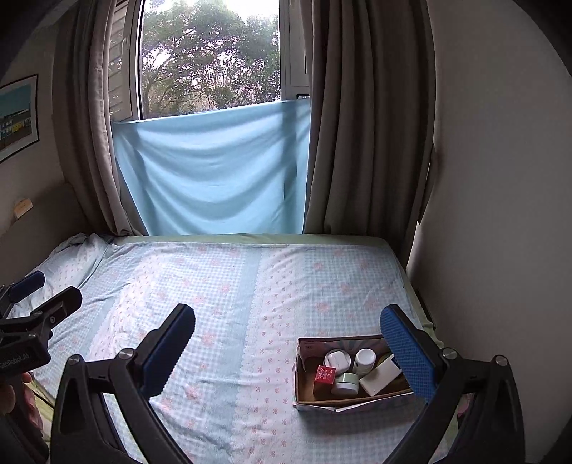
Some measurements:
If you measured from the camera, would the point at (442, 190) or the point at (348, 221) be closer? point at (442, 190)
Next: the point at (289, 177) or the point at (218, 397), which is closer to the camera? point at (218, 397)
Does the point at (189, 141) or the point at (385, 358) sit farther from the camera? point at (189, 141)
